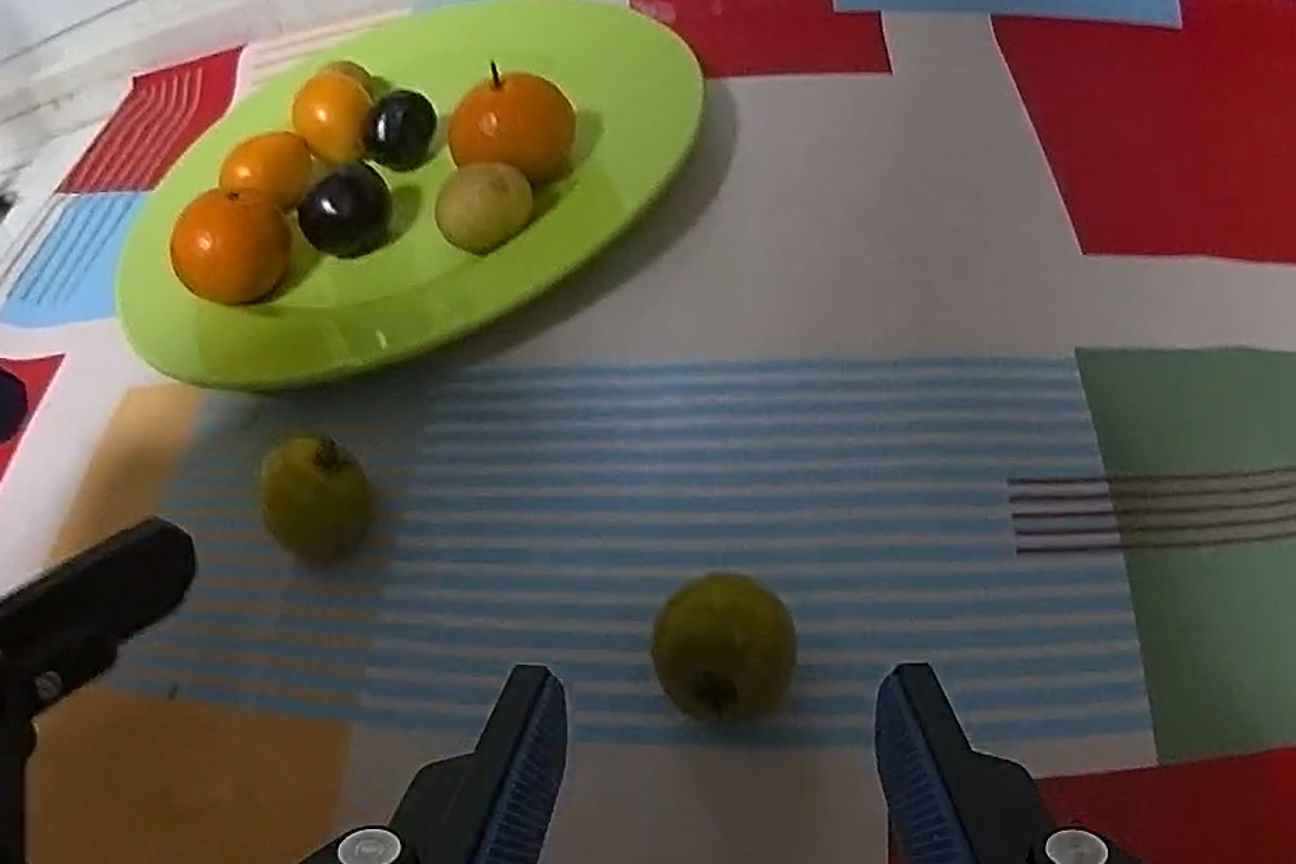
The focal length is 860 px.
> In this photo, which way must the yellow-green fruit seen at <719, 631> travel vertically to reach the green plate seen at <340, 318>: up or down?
Up.
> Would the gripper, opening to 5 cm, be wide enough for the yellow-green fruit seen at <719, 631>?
Yes.
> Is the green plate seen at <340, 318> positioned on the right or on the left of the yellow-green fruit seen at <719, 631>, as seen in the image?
Left.
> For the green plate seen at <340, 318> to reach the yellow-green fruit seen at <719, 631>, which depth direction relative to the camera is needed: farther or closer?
Closer.
